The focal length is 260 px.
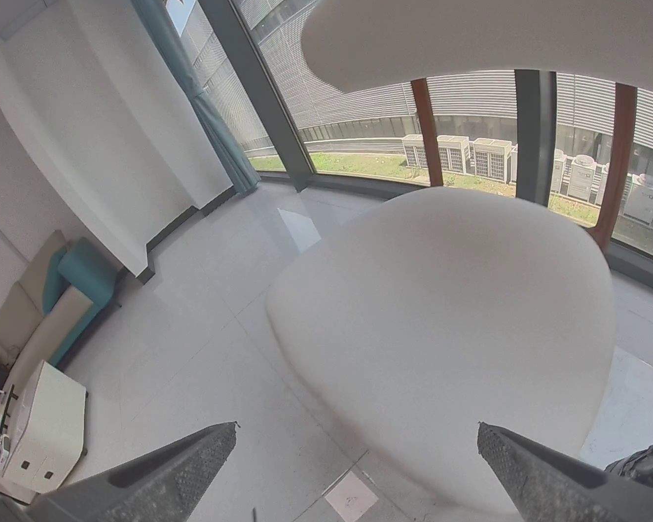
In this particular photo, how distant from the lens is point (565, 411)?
0.402ft

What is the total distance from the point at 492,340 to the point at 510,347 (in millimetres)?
17

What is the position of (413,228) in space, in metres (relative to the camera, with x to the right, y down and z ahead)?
(0.115, -0.046, 0.335)

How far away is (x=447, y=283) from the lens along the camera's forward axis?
251 mm

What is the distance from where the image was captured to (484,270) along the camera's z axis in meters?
0.244

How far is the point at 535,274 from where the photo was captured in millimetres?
217

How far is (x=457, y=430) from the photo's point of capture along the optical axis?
148 millimetres

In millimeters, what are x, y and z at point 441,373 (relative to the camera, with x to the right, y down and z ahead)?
(95, 91, 185)

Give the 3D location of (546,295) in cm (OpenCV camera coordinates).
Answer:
(21.3, 2.6, 19.6)

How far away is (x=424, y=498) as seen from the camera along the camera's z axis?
14.98 inches

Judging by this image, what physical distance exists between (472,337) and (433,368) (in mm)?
45

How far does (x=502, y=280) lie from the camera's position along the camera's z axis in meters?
0.227

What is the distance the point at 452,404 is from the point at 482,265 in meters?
0.156

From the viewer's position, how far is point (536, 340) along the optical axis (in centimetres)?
17.2

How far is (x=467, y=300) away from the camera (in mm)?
226

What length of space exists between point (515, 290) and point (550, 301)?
0.121ft
